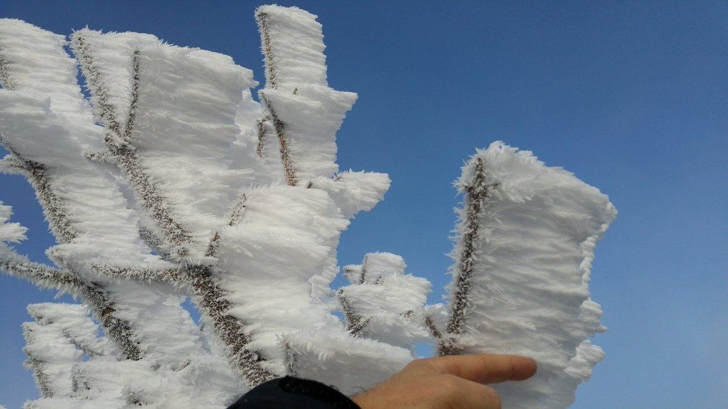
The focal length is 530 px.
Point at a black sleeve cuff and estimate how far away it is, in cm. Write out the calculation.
Location: (293, 395)
Opposite edges: (232, 404), (360, 408)
Span in the image = √((360 - 232)² + (408 - 404)²) = 128 px
Real span ≈ 9.5 cm
Distance from the camera = focal length × real span / span in the image = 530 × 9.5 / 128 = 39.3 cm
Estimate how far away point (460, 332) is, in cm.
49.4
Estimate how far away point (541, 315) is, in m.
0.488
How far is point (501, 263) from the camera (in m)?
0.474
